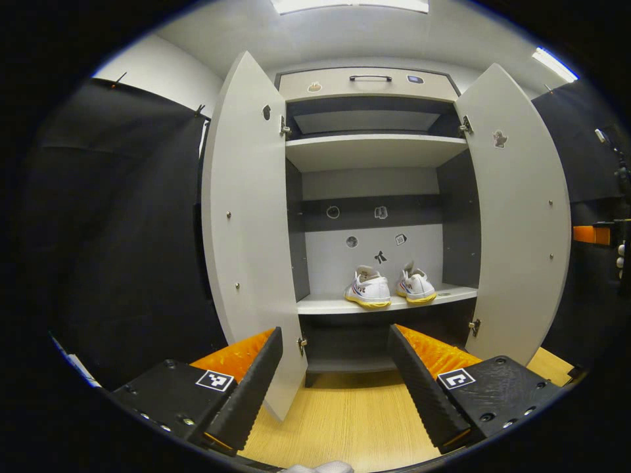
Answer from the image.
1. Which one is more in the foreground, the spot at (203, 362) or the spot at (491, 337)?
Looking at the spot at (203, 362) and the spot at (491, 337), the camera sits closer to the spot at (203, 362).
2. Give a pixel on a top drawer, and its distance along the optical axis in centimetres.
(369, 84), 39.4 cm
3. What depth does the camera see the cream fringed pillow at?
I can't tell, because I don't see any cream fringed pillow.
